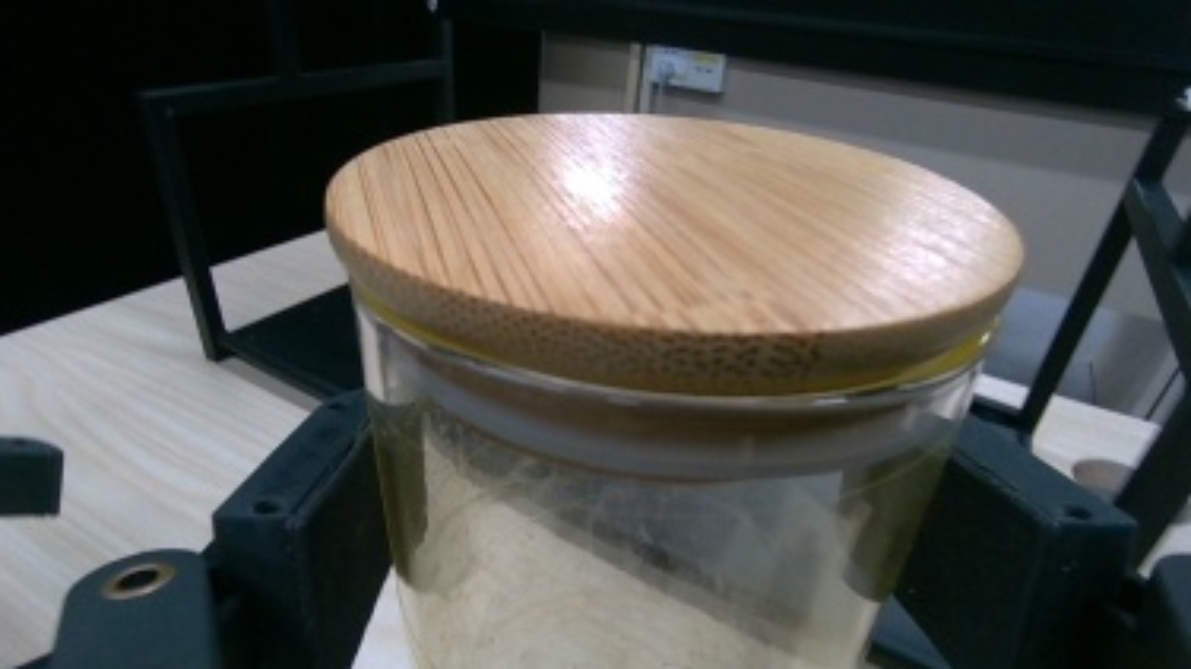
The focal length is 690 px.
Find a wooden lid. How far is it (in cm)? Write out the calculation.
Position in the image: (635, 252)
Edges: (331, 226), (1013, 283)
Size in pixels = √((1013 - 331)² + (283 - 226)²) = 684 px
Real size ≈ 5.7 cm
Distance = focal length × real size / size in pixels = 690 × 5.7 / 684 = 5.8 cm
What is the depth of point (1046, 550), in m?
0.07
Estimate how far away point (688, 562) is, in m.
0.06
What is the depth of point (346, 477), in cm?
7.7
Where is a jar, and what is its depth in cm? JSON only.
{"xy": [676, 299], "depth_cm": 5.0}
